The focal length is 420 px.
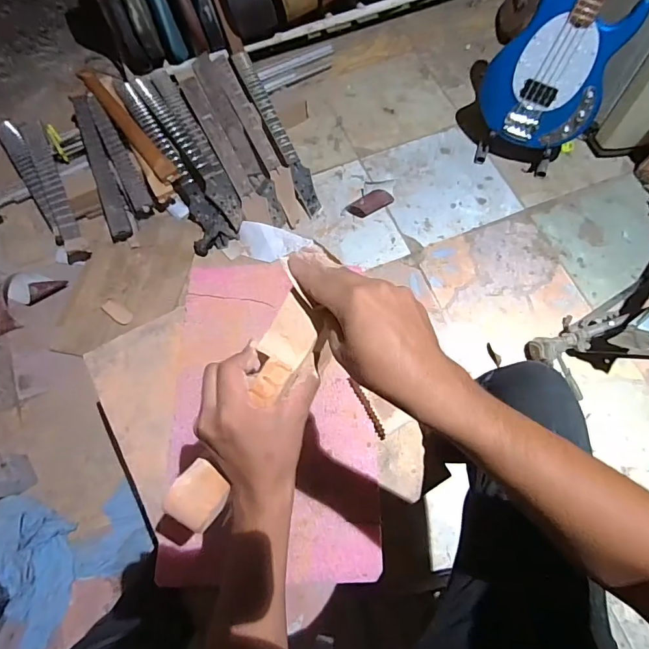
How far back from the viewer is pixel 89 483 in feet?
3.51

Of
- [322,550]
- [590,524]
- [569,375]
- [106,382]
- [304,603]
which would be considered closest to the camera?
[590,524]

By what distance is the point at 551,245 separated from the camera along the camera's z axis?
125.9 centimetres

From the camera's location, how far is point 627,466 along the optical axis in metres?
1.02

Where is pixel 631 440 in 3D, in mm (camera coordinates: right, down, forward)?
(788, 300, 1043)

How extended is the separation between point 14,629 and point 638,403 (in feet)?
5.30

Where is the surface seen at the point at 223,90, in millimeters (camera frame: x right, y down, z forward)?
(-329, -762, 1391)

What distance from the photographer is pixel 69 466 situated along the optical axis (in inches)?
42.91

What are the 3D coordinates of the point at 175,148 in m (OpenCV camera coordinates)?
(-0.483, -0.568, 1.374)

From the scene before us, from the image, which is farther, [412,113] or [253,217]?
[412,113]

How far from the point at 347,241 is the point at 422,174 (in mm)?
354

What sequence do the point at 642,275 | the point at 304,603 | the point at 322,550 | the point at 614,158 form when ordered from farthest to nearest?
the point at 614,158
the point at 642,275
the point at 304,603
the point at 322,550

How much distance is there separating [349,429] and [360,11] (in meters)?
1.56

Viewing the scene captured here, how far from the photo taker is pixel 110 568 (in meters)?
0.99

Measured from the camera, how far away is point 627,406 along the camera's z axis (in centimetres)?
107.7

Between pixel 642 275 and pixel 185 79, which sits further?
pixel 185 79

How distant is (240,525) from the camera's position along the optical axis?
0.34 metres

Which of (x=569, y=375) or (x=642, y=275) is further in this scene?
(x=642, y=275)

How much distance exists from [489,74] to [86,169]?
1266 mm

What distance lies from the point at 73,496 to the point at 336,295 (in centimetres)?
108.5

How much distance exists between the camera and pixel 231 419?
0.32 metres

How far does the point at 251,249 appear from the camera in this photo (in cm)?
128.2

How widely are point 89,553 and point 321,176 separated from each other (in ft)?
4.05
